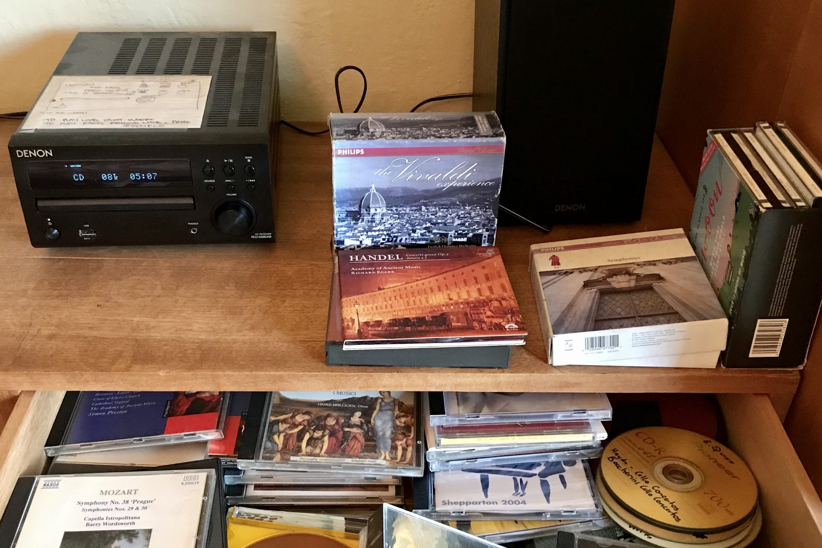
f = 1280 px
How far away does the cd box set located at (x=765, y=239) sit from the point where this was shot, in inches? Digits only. 32.1
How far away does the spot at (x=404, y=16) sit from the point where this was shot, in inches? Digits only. 43.8
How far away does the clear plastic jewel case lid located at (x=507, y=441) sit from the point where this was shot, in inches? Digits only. 36.2
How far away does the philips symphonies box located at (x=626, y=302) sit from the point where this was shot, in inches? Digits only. 34.8
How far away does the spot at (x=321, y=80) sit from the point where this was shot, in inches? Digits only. 45.0
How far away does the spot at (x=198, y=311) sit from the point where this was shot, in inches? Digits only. 35.8
